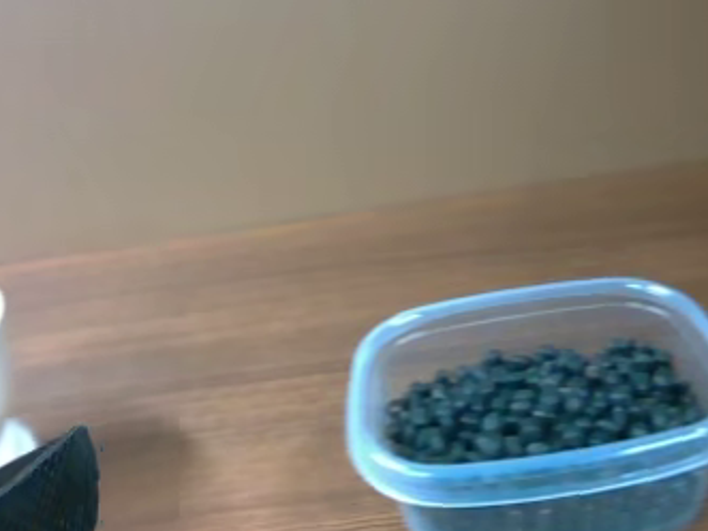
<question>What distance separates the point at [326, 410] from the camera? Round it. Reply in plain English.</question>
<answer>16 inches from the camera.</answer>
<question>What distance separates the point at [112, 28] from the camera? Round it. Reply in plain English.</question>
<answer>22 inches from the camera.</answer>
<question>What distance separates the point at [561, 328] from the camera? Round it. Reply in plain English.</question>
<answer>13 inches from the camera.</answer>
